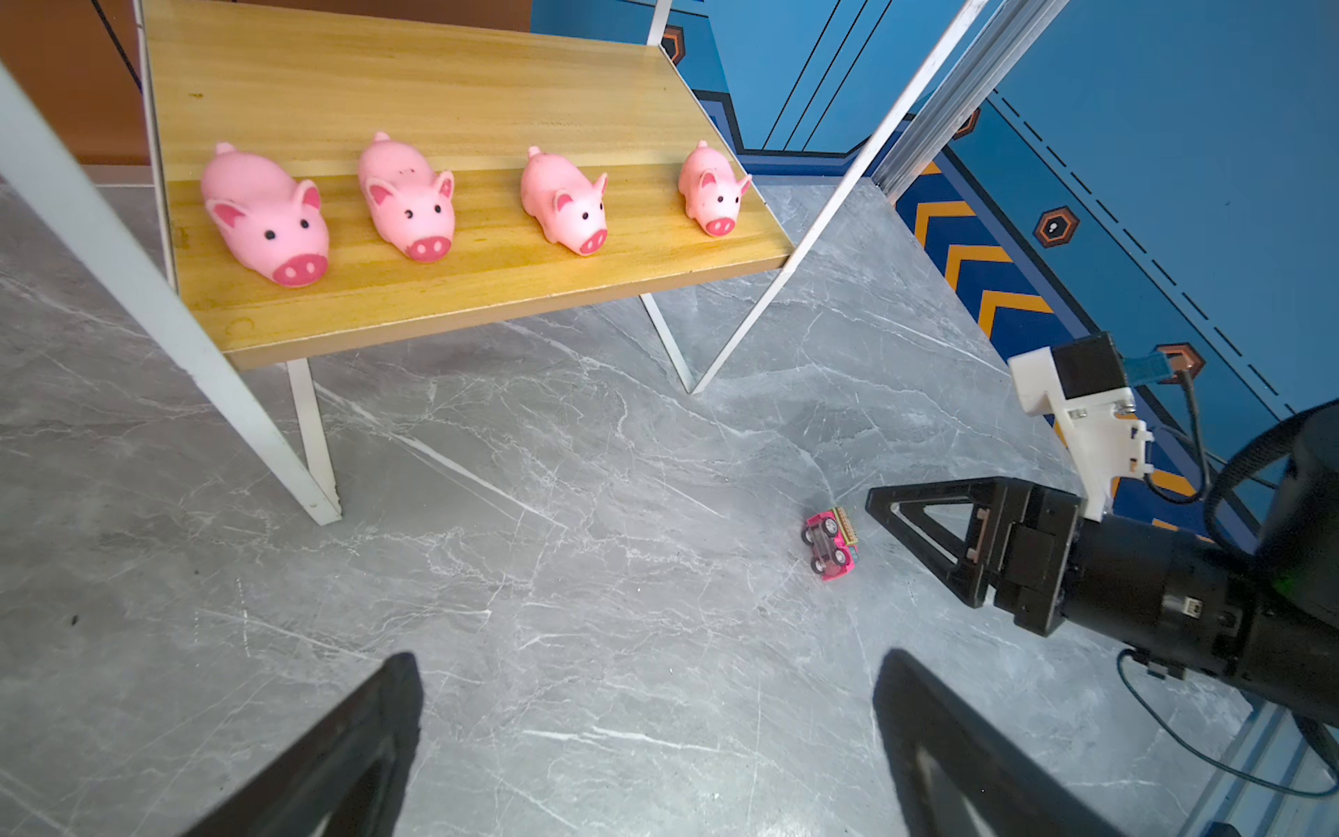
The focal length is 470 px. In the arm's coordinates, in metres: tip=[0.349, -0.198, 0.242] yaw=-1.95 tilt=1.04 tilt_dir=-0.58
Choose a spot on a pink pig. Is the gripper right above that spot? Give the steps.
Pink pig: pixel (262, 207)
Going straight down, the gripper lands at: (525, 704)
Gap right in the picture ≈ -0.126 m
Gap up in the picture ≈ 0.134 m
Picture right, in the arm's axes = (cos(yaw), sin(yaw)) = (cos(-1.95), sin(-1.95)) = (-0.370, -0.929)
Picture up, in the arm's axes = (-sin(yaw), cos(yaw)) = (0.929, -0.370)
Move = gap right × picture right + gap up × picture up = -0.126 × (-0.370, -0.929) + 0.134 × (0.929, -0.370) = (0.171, 0.067) m
New position = tip + move = (0.349, -0.198) + (0.171, 0.067) = (0.520, -0.131) m
Length of the move = √(0.171² + 0.067²) = 0.184 m
Lined up (within 0.02 m)? 0.184 ≥ 0.02, so no
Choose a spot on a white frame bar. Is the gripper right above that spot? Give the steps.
White frame bar: pixel (137, 294)
Going straight down, the gripper lands at: (525, 704)
Gap right in the picture ≈ -0.136 m
Gap up in the picture ≈ 0.087 m
Picture right, in the arm's axes = (cos(yaw), sin(yaw)) = (cos(-1.95), sin(-1.95)) = (-0.370, -0.929)
Picture up, in the arm's axes = (-sin(yaw), cos(yaw)) = (0.929, -0.370)
Move = gap right × picture right + gap up × picture up = -0.136 × (-0.370, -0.929) + 0.087 × (0.929, -0.370) = (0.131, 0.094) m
New position = tip + move = (0.349, -0.198) + (0.131, 0.094) = (0.480, -0.104) m
Length of the move = √(0.131² + 0.094²) = 0.161 m
Lined up (within 0.02 m)? 0.161 ≥ 0.02, so no
